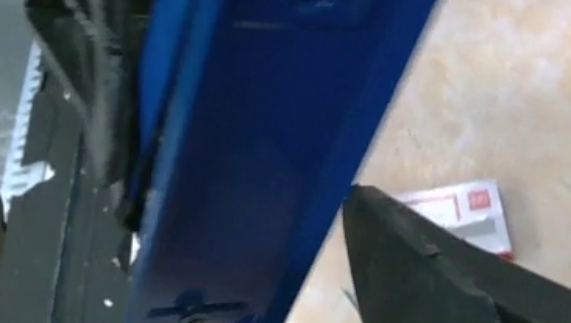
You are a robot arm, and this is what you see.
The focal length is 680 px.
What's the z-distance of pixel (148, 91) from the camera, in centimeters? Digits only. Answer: 14.7
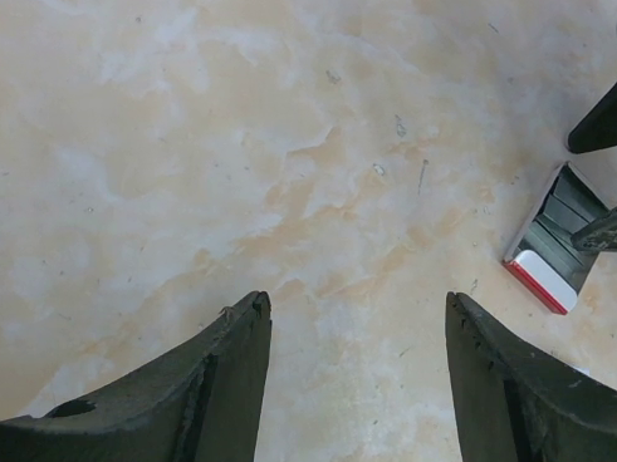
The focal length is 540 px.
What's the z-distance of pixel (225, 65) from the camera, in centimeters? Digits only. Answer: 23.0
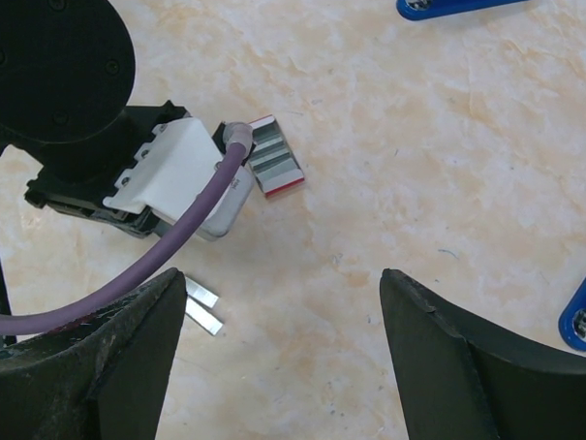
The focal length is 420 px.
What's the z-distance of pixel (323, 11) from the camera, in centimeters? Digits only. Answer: 43.8
